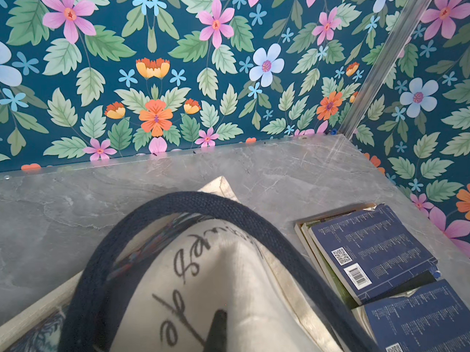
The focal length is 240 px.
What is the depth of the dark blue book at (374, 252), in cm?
39.5
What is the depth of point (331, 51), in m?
0.590
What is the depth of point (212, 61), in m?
0.499
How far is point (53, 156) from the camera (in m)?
0.500
